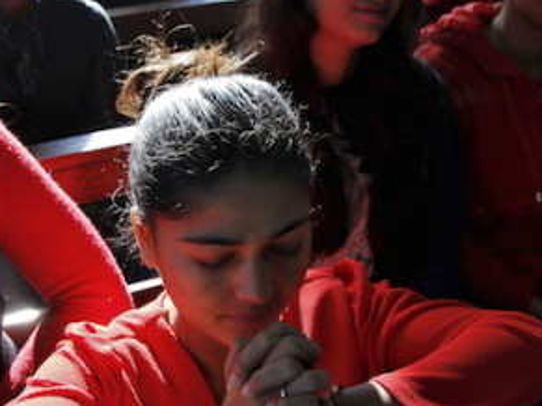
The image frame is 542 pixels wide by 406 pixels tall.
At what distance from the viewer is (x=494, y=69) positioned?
6.27 feet

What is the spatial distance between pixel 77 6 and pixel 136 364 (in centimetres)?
157

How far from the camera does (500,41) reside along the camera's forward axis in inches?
79.0

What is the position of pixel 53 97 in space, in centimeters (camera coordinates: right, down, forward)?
(-66, -32, 229)

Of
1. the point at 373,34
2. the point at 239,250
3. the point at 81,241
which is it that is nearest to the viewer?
the point at 239,250

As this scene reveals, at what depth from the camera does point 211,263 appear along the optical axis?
101 cm

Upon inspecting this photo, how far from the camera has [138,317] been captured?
1159mm

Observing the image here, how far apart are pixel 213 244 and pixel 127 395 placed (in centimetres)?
25

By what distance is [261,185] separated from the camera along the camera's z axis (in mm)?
1015

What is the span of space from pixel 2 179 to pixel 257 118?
486 millimetres

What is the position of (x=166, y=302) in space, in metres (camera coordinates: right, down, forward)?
(-0.16, 0.15, 1.18)

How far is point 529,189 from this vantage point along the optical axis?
6.39 feet

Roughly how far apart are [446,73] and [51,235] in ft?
3.58

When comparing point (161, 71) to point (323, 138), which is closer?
point (161, 71)

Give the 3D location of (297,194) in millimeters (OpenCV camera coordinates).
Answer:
(34, -11, 1044)

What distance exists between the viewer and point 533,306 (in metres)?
1.98

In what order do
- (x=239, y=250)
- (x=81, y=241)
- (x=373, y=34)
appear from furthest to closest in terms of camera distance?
(x=373, y=34), (x=81, y=241), (x=239, y=250)

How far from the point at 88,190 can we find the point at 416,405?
3.66 ft

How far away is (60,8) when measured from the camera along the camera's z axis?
2328 mm

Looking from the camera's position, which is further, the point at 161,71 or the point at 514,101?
the point at 514,101

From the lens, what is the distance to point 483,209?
1982 millimetres

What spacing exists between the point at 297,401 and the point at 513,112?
129 centimetres
